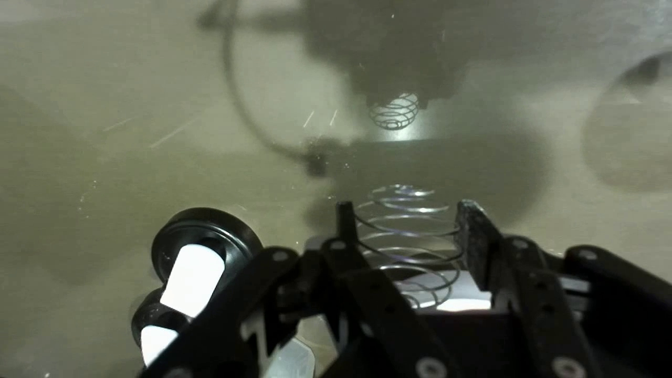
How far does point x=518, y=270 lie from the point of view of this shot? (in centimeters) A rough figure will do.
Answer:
10 cm
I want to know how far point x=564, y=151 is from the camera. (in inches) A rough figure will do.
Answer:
10 in
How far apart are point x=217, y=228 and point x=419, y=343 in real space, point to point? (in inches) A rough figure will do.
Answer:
10 in
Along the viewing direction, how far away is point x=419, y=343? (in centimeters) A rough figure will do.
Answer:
8 cm
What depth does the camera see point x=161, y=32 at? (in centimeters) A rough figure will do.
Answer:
26 cm
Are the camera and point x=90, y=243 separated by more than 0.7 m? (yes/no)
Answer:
No
